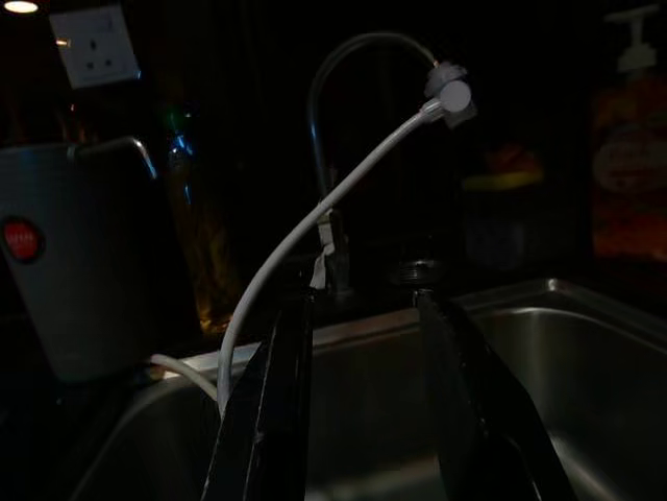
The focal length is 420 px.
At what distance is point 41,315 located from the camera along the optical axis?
430mm

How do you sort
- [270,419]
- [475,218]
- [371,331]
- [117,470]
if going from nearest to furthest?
[270,419]
[117,470]
[371,331]
[475,218]

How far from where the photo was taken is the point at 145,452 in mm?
418

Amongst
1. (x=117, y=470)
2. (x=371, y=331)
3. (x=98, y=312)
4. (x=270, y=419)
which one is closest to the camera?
(x=270, y=419)

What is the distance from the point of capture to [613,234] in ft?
1.657

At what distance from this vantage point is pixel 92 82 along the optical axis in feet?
1.696

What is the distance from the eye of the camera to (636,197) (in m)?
0.478

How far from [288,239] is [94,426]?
25.1cm

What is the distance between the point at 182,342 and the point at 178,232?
0.439 feet

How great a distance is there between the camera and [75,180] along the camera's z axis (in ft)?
1.344

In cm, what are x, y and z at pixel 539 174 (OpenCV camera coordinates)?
(25.7, -8.7, 53.3)

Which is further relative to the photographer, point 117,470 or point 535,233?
point 535,233

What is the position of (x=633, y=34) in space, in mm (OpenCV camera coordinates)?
(321, -225, 458)

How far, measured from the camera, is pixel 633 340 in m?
0.407

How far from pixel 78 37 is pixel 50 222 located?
251 millimetres

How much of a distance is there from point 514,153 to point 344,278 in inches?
10.33

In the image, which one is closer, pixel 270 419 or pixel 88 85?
pixel 270 419

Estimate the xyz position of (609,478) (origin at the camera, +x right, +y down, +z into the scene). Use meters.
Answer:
(0.289, 0.248, 0.447)

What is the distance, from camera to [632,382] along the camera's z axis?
0.412 metres

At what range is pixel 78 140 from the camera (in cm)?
52.9

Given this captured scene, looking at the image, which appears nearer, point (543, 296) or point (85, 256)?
point (85, 256)

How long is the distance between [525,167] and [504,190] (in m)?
0.037

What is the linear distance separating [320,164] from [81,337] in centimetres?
32.1
